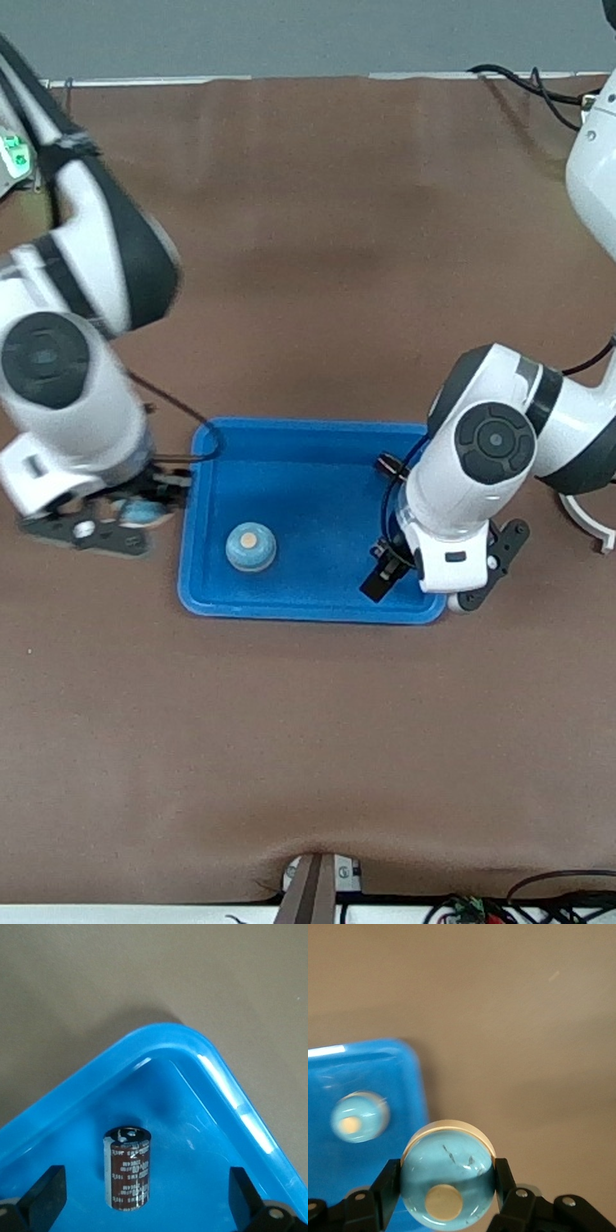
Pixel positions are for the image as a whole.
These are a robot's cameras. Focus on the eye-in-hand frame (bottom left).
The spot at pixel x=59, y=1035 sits 17.6 centimetres from the camera.
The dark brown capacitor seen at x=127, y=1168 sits 16.8 centimetres from the camera.
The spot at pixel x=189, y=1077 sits 18.3 centimetres from the camera.
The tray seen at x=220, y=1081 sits 16.0 centimetres from the camera.
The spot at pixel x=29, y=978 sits 16.7 centimetres from the camera.
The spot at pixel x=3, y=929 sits 15.9 centimetres from the camera.
